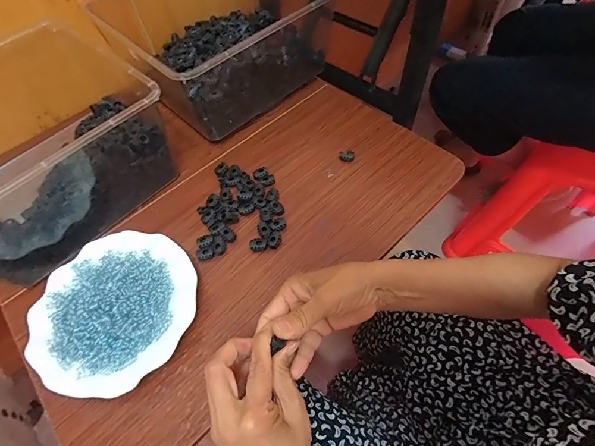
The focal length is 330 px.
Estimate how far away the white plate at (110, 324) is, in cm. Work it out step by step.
Edges: (26, 315), (195, 315)
True size: about 19.7 cm
Size in the image = 195 - 26 = 169 px
Depth = focal length * true size / size in the image = 330 * 19.7 / 169 = 38.5 cm
